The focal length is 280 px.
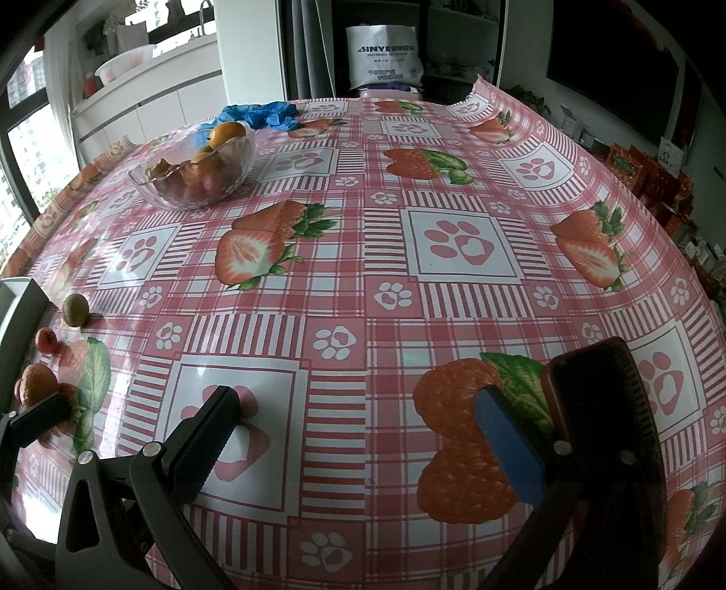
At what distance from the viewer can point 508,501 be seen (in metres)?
0.084

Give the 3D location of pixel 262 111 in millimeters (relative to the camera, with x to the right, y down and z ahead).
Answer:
(-146, -312, 339)

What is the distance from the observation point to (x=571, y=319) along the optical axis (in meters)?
0.136

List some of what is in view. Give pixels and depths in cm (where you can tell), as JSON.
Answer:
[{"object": "orange", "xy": [38, 384]}, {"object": "bowl", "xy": [194, 175], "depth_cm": 18.0}, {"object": "red fruit", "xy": [45, 339]}]

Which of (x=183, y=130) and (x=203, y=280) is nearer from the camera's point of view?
(x=203, y=280)

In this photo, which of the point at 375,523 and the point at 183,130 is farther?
the point at 183,130

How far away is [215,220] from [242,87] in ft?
3.807

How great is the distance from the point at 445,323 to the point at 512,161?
0.256 m

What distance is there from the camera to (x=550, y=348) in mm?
126

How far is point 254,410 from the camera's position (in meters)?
0.112

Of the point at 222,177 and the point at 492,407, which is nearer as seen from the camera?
the point at 492,407

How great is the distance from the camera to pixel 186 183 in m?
0.181

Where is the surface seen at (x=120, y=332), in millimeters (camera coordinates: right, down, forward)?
(-157, 15, 136)

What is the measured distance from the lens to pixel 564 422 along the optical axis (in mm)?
94

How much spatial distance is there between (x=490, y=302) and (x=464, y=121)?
37.1 cm

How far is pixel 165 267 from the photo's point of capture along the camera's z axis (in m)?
0.168

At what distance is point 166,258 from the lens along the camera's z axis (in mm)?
175

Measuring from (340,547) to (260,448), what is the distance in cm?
5.3
